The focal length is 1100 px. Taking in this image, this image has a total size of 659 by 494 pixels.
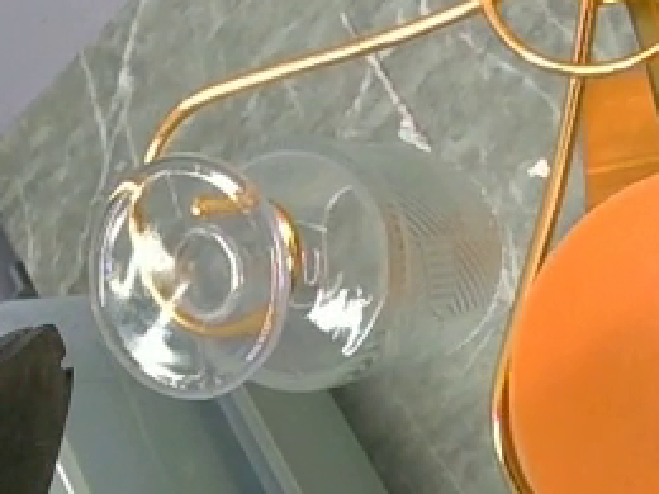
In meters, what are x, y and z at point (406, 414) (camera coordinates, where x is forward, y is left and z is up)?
(0.589, -0.043, -0.090)

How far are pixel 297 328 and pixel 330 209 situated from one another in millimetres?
31

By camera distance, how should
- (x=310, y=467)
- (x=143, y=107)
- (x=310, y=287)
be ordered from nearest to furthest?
(x=310, y=287)
(x=310, y=467)
(x=143, y=107)

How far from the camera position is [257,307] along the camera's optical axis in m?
0.249

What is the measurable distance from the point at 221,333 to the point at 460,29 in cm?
38.2

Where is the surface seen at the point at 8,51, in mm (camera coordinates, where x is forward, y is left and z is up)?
(723, 206, 126)

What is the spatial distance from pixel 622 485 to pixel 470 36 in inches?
17.25

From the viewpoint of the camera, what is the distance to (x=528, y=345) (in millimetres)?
190

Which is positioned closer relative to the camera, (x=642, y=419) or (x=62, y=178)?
(x=642, y=419)

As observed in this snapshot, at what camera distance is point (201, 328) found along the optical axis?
25.3cm

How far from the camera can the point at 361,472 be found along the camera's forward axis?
22.53 inches

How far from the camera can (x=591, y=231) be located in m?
0.186

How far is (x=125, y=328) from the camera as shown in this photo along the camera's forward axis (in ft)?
0.850

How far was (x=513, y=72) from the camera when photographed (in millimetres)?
575

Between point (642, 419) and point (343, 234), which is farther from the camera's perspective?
point (343, 234)

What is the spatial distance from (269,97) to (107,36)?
14.1 cm

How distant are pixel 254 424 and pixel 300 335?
0.821 ft

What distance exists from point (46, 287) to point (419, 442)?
0.289 meters

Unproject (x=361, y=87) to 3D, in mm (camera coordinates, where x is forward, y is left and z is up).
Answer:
(623, -19, 91)

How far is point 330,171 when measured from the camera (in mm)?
280

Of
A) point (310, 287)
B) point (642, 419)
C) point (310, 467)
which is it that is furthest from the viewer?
point (310, 467)

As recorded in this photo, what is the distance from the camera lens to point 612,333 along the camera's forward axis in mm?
184

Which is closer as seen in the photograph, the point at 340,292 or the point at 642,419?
the point at 642,419
